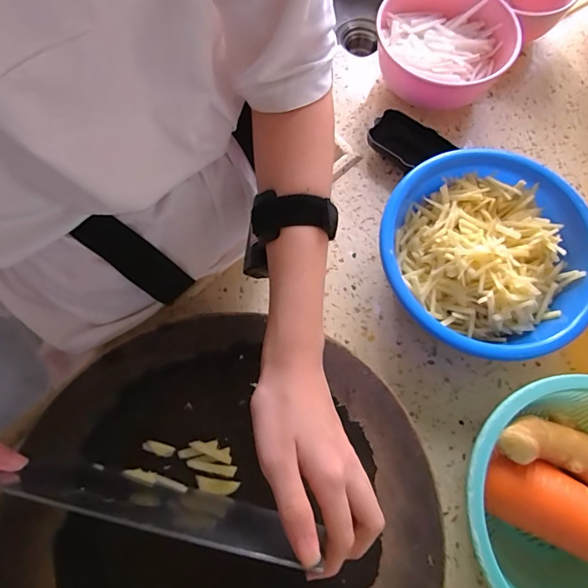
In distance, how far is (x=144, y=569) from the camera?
33.5cm

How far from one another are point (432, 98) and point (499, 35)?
120mm

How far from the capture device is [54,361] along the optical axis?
50.9 centimetres

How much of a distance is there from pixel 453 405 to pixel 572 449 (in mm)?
102

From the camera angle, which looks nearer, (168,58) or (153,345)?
(168,58)

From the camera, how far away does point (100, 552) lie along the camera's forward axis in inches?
13.03

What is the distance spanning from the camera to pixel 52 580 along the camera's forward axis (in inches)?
12.86

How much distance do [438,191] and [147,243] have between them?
0.905 feet

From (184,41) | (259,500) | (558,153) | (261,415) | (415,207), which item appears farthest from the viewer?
(558,153)

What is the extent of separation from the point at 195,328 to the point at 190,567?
0.186m

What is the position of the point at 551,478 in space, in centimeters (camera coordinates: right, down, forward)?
(18.6, 13.2, 30.1)

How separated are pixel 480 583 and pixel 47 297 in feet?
1.400

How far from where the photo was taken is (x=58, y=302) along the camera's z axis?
35.4cm

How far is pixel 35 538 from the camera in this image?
0.331m

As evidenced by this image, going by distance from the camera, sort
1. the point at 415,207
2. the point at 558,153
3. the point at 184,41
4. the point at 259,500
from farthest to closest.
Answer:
1. the point at 558,153
2. the point at 415,207
3. the point at 259,500
4. the point at 184,41

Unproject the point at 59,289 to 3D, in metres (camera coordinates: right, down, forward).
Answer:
(-0.187, -0.005, 0.343)

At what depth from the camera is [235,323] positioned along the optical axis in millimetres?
372

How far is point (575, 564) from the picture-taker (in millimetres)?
346

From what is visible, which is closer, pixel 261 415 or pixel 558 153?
pixel 261 415

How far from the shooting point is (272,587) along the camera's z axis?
0.342 meters

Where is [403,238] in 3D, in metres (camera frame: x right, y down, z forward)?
(0.112, -0.057, 0.413)

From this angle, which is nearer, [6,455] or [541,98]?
[6,455]
